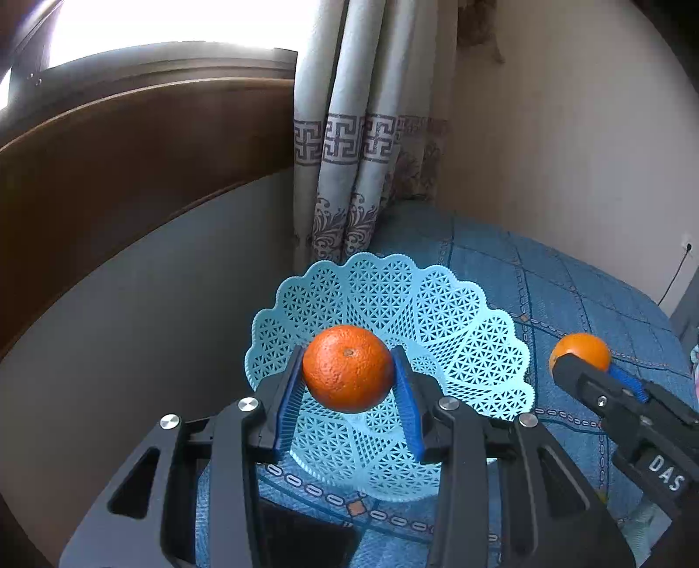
* **the surface at x=207, y=366 camera range:** 0.26 m
* **which farther the surface at x=426, y=169 vs the surface at x=501, y=180:** the surface at x=501, y=180
* **the surface at x=207, y=366 → the surface at x=492, y=123 length:** 1.18 m
* **the surface at x=492, y=123 depth from viewpoint:** 0.81 m
* **camera depth of the surface at x=520, y=124:** 0.76 m
